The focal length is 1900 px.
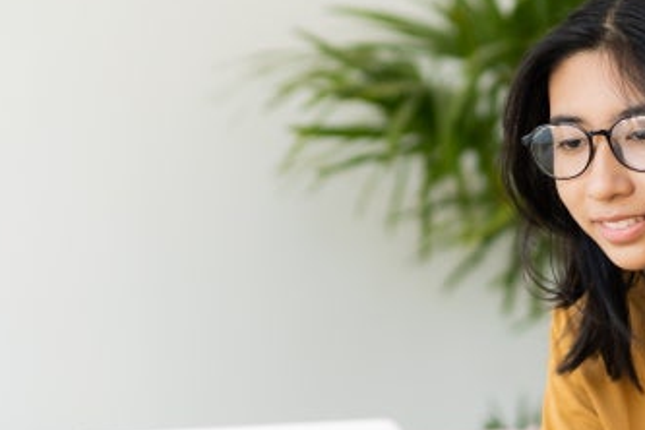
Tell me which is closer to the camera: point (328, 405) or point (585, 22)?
point (585, 22)

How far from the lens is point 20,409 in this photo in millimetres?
3393

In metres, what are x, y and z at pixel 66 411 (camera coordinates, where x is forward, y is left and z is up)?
(3.44, 0.47, -0.36)

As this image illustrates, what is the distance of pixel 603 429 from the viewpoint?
1865 mm

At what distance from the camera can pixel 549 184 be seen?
1.89 metres

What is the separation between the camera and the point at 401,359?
3886 millimetres

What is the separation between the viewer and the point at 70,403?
3449 mm

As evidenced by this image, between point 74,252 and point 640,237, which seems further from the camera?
point 74,252

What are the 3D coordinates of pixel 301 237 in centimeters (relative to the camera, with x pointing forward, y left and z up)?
(375, 4, -4)

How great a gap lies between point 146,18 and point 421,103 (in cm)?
54

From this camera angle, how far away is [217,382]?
11.9 feet

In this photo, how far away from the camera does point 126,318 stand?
3.53 meters

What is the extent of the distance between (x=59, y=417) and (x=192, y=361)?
30 cm

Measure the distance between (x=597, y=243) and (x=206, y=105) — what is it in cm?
194

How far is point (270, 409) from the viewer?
3.71m

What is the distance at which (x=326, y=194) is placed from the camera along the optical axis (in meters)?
3.79

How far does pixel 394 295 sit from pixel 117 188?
67cm

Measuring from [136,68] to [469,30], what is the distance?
63 centimetres

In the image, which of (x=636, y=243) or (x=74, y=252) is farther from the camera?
(x=74, y=252)

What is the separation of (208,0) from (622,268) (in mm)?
1990

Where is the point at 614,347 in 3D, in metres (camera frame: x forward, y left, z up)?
(1.83, -0.28, -0.13)
